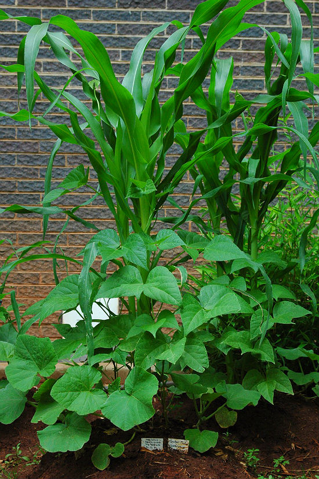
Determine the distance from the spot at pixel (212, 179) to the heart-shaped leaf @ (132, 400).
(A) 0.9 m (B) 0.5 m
(A) 0.9 m
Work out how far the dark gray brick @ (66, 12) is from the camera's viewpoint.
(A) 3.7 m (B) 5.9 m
(A) 3.7 m
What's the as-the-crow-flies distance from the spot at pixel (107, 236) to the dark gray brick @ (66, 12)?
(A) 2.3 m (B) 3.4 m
(A) 2.3 m
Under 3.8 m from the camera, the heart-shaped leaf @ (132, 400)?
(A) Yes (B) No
(A) Yes
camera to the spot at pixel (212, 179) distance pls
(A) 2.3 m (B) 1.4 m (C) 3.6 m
(A) 2.3 m
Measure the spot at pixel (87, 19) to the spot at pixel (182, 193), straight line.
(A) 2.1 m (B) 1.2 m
(B) 1.2 m
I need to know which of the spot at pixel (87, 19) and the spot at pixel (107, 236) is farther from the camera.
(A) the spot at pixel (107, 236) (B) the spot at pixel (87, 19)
(B) the spot at pixel (87, 19)
